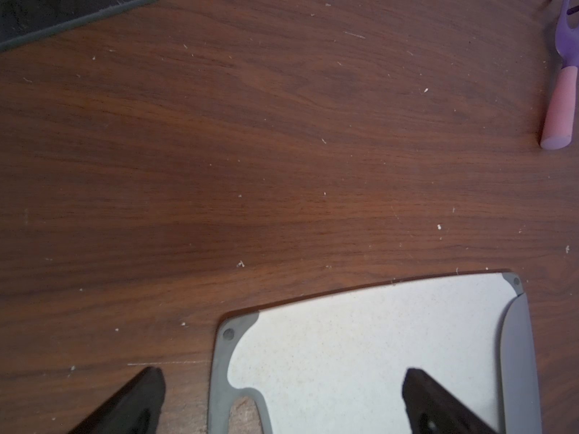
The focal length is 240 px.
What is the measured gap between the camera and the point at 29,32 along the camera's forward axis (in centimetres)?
14.9

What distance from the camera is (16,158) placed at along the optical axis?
5.54 inches

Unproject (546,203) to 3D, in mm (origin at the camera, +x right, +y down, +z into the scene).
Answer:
(316, -15, 311)

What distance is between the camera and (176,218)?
166 millimetres

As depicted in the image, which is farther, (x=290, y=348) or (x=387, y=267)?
(x=387, y=267)

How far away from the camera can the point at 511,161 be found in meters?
0.297

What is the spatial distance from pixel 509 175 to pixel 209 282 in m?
0.346

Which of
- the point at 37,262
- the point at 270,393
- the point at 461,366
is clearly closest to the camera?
the point at 37,262

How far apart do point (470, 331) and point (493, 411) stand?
0.080 meters

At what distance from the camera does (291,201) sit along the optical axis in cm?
19.7

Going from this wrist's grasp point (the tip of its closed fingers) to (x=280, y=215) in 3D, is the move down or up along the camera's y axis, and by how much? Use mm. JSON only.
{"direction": "up", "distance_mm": 56}

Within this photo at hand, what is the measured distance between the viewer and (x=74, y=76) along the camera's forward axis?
15.6 centimetres

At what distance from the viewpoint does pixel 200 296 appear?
6.50 inches

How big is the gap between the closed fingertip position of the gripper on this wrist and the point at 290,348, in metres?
0.097

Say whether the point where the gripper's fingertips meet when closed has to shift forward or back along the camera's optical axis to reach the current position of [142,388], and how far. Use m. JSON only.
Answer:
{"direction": "back", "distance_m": 0.021}

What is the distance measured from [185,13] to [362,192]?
0.620ft

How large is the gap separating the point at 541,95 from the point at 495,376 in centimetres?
32.9

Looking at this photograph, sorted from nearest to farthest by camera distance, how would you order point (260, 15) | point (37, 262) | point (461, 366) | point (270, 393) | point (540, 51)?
point (37, 262), point (270, 393), point (260, 15), point (461, 366), point (540, 51)

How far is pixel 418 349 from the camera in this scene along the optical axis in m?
0.220

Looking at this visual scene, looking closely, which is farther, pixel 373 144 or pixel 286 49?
pixel 373 144

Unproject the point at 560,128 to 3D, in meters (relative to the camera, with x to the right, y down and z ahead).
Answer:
(0.323, -0.100, 0.308)

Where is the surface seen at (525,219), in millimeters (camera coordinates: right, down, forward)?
(276, 3, 294)

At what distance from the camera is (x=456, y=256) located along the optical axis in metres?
0.250

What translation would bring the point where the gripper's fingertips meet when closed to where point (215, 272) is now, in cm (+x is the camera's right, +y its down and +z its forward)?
(-5.0, -1.8, 7.8)

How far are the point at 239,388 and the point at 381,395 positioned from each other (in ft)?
0.405

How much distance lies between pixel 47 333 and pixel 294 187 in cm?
18.1

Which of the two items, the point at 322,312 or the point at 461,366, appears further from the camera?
the point at 461,366
